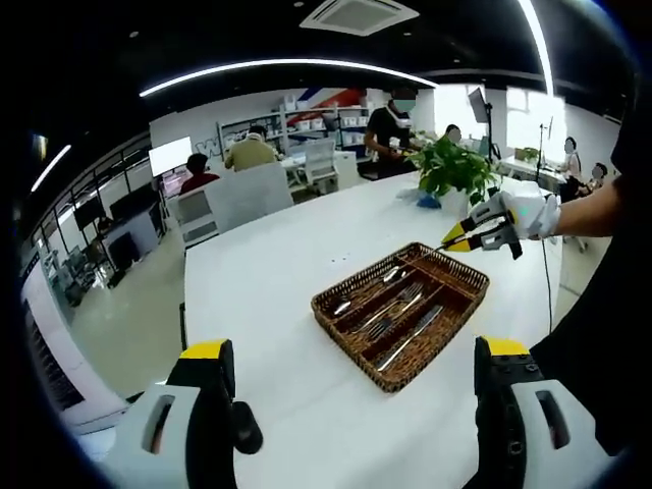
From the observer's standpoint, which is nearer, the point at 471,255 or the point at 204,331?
the point at 204,331

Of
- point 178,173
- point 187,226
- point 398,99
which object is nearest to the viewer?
point 398,99

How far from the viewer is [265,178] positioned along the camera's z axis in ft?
3.49

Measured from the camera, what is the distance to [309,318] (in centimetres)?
45.9

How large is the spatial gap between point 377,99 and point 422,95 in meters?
1.29

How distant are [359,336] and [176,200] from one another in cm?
200.8

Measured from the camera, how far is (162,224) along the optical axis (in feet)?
10.52

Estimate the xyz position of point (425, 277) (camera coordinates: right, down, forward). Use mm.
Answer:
(188, 63, 483)

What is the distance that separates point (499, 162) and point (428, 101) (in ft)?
10.90

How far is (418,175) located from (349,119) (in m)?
4.25

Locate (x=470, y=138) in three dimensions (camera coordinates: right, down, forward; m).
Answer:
(2.957, -2.692, 3.980)

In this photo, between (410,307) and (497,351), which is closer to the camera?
(497,351)

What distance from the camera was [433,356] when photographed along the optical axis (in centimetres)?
32.7

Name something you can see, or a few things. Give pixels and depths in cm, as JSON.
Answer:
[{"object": "white table", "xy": [255, 285], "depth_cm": 57.1}]

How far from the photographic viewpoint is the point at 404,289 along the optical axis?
1.626 ft

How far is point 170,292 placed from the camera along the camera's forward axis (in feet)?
5.88

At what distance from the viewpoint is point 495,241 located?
0.905 ft

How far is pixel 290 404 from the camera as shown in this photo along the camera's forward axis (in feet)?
0.94
